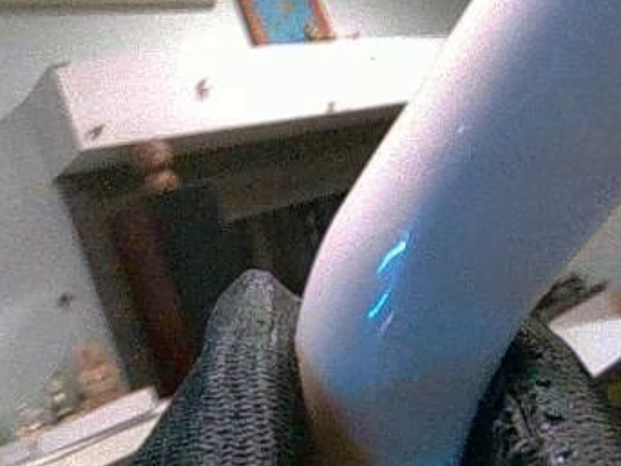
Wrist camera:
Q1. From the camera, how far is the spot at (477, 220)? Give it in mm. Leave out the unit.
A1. 65

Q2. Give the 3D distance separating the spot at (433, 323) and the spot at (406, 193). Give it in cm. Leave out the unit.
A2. 1.2

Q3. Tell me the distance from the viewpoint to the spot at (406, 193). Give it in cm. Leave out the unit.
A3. 6.7

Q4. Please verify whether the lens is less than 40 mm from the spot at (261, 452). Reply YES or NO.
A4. NO.

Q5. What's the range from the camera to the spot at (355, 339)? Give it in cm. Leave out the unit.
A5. 6.8

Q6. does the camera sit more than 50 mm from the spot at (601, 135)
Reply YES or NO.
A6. YES.

